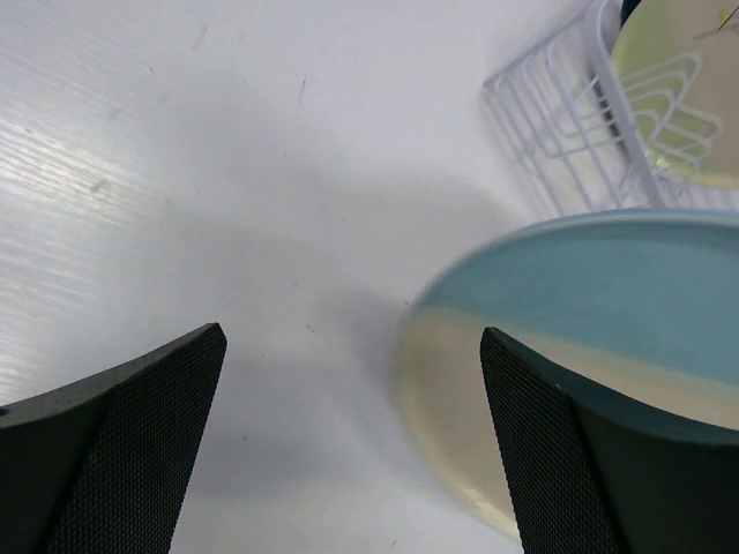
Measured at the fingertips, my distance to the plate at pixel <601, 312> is 0.089 metres.
